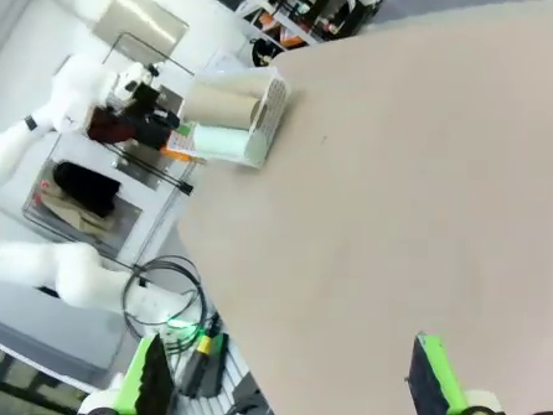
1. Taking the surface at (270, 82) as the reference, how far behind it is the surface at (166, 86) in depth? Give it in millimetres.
3294 millimeters.
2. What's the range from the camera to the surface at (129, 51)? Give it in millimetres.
4008 millimeters.
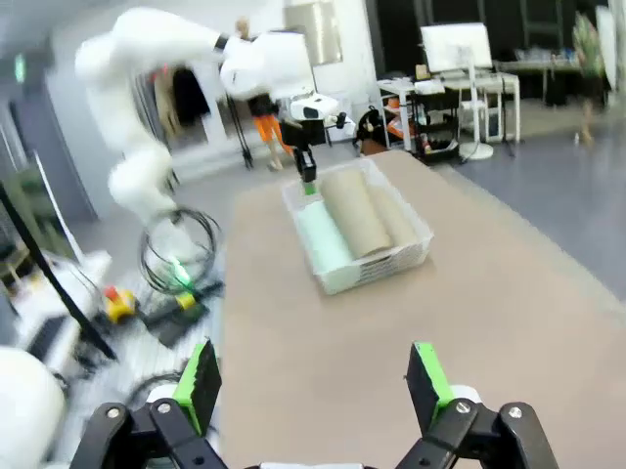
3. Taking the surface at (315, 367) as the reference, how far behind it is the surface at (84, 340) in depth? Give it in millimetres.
368 millimeters.
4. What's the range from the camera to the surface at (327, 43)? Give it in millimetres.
3703 millimeters.
